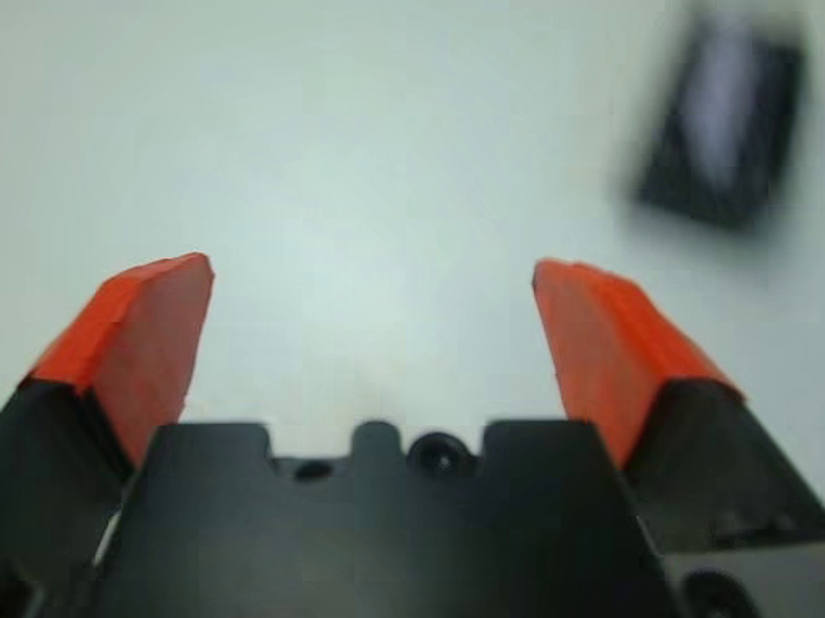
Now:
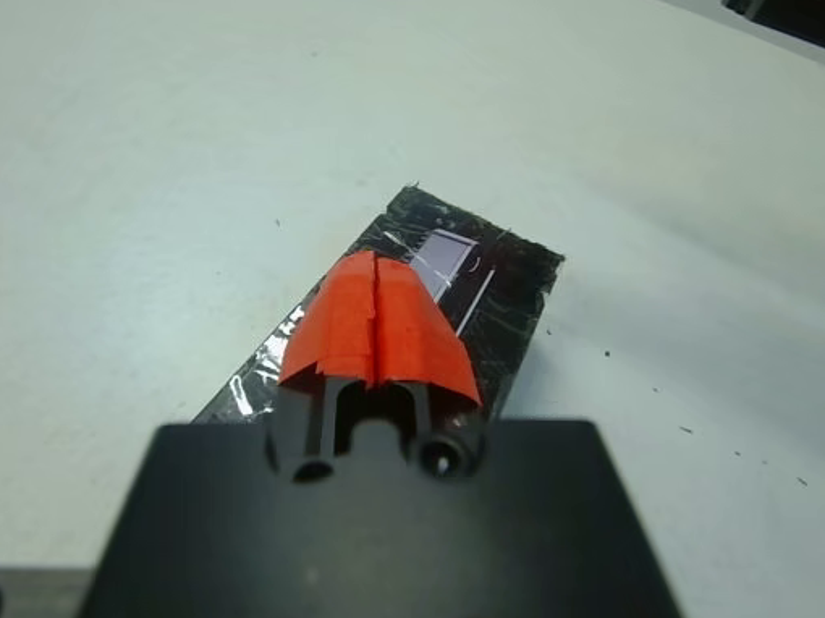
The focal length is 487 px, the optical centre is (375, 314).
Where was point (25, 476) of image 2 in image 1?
[533, 191]
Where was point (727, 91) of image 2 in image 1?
out of view
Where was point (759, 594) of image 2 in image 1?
out of view
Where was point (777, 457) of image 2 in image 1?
out of view
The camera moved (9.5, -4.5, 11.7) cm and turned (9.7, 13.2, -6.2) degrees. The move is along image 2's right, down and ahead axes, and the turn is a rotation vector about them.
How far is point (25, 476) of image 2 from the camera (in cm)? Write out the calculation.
In image 1: (533, 191)
Lens distortion: small
Corrected for the turn = (533, 191) rotated by (-9.7, -13.2, 6.2) degrees = (420, 290)
Disparity in x = 420 − 25 = 395 px
Pixels from centre = 420 − 375 = 45 px
Depth = (focal length × move right − pixels from centre × move ahead) / disparity = (487 × 9.5 − 45 × 11.7) / 395 = (4626.5 − 526.5) / 395 = 4100 / 395 = 10.4 cm
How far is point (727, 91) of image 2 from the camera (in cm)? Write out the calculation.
In image 1: out of view, so can't triangulate
Depth ≈ 39.7 cm
